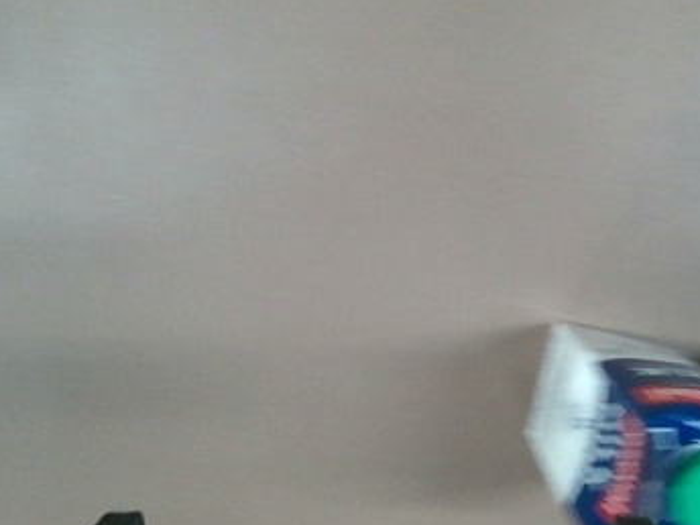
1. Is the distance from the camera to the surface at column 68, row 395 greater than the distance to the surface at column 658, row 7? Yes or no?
yes
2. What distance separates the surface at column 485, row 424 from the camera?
Estimated at 46.6 cm.
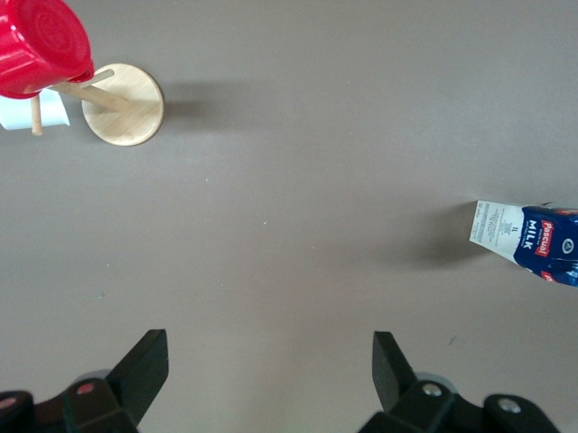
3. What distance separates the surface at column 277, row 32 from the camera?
Estimated at 54.1 cm.
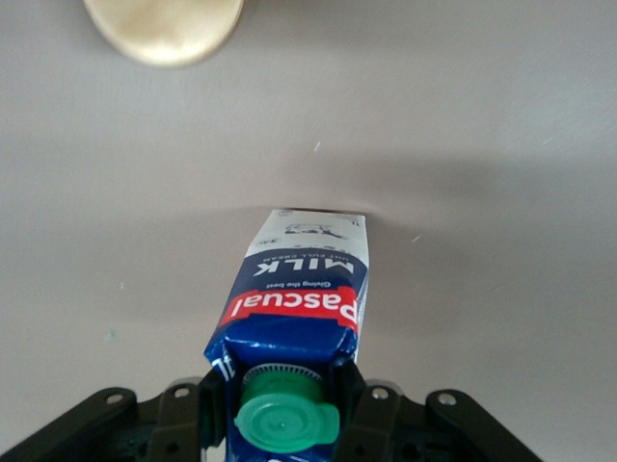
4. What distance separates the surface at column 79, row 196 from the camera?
Estimated at 33.5 cm.
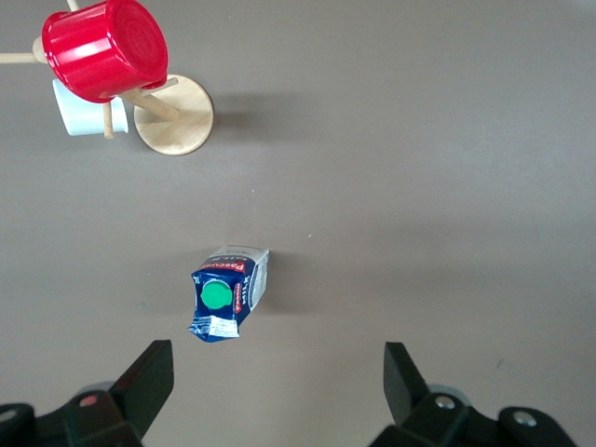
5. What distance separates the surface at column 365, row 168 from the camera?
Estimated at 58.4 cm.
